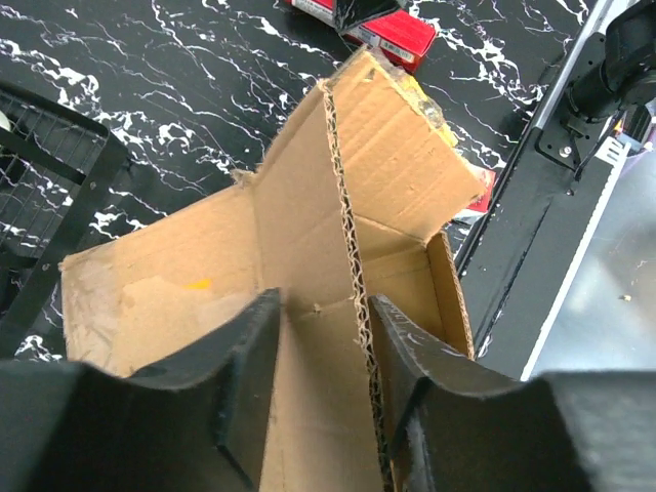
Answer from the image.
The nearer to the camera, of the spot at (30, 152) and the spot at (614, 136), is the spot at (30, 152).
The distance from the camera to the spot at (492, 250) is 49.9 centimetres.
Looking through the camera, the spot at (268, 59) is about 51.0 centimetres away.
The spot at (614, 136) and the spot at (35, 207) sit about 74.5 centimetres from each other.
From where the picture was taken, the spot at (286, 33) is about 51.7 centimetres away.
